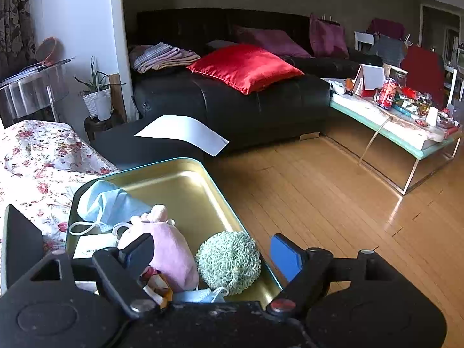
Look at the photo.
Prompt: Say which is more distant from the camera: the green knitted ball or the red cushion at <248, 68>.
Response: red cushion

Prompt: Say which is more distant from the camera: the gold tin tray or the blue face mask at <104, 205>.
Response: gold tin tray

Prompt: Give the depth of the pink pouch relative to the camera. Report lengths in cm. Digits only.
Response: 19.9

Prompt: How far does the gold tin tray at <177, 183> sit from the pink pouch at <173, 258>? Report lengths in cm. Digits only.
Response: 17.3

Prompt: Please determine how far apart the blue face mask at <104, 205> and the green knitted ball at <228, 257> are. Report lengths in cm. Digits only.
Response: 15.9

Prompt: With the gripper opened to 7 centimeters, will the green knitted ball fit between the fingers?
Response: Yes

